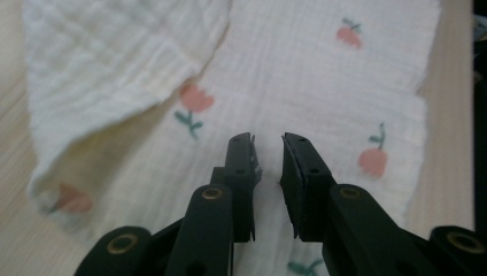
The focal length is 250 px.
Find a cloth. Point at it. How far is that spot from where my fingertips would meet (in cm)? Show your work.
Where the fingertips would meet: at (264, 154), depth ≈ 11.4 cm
Cloth: at (314, 73), depth ≈ 15.4 cm
Forward = object depth - fingertip depth = 15.4 - 11.4 = 4.0 cm
Right of the fingertips ≈ 3.4 cm
Down from the fingertips ≈ -4.8 cm
Total distance = sqrt(forward^2 + right^2 + down^2) = sqrt(4.0^2 + 3.4^2 + (-4.8)^2) = 7.1 cm
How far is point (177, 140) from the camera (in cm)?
12.1
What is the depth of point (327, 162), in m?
0.132
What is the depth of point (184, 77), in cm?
13.5
